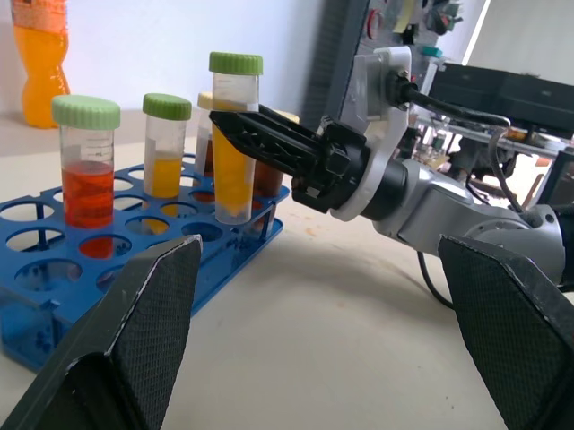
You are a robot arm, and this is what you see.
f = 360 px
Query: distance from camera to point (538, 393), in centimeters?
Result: 6.4
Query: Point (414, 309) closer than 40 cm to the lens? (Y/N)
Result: Y
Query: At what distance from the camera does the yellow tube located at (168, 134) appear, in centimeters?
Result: 25.7
